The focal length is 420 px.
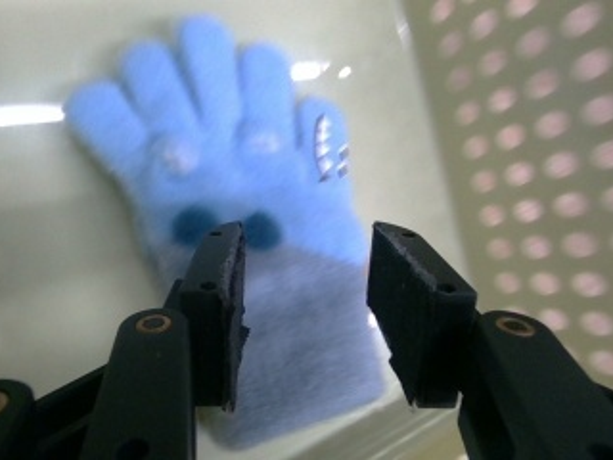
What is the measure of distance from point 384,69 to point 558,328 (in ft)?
0.428

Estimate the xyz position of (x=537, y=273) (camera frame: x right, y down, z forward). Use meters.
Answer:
(0.092, 0.017, 0.175)

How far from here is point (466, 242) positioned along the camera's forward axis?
198 mm

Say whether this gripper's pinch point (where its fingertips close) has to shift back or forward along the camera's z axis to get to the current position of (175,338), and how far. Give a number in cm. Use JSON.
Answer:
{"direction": "back", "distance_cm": 5.1}

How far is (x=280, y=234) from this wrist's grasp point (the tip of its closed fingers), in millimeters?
20

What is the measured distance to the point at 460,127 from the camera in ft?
0.614

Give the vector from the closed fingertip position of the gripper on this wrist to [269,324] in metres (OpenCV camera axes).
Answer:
(-0.011, 0.021, 0.011)

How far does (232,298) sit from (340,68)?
133 millimetres

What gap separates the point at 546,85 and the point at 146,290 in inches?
6.25

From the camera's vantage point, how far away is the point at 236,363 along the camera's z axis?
84 mm

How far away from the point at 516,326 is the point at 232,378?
5.0 centimetres

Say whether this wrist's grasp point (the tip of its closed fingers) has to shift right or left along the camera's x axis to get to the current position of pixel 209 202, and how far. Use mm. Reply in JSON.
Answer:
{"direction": "left", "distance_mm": 29}

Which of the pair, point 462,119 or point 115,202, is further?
point 462,119

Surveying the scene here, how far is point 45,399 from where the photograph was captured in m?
0.059

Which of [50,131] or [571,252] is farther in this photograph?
[571,252]

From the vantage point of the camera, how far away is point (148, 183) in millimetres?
117

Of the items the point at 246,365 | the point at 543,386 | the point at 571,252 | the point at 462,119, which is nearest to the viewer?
the point at 543,386

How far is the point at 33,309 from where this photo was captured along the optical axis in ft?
0.394

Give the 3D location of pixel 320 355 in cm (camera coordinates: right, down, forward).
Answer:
(0.4, 3.8, 12.7)

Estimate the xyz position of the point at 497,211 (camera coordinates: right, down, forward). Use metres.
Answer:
(0.080, -0.008, 0.183)

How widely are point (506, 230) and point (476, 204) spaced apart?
17 millimetres

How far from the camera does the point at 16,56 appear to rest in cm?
12.1

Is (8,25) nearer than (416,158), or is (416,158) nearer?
(8,25)

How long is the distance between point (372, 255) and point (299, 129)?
0.198 feet

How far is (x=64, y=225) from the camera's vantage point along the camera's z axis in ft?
0.411

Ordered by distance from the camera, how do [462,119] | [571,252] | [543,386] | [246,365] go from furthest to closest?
[462,119] > [571,252] > [246,365] > [543,386]

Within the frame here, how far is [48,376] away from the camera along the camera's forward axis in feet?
0.398
